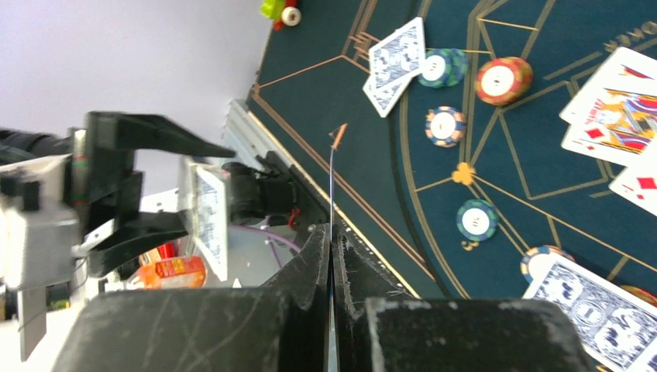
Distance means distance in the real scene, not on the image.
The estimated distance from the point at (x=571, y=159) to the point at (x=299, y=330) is 32.2 cm.
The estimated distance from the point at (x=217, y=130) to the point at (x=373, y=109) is 45.6 cm.
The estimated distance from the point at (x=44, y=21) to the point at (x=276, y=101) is 35.6 cm.
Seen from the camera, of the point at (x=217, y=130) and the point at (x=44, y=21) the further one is the point at (x=217, y=130).
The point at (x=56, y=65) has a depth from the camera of 53.0 cm.
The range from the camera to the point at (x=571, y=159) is 28.2 cm.
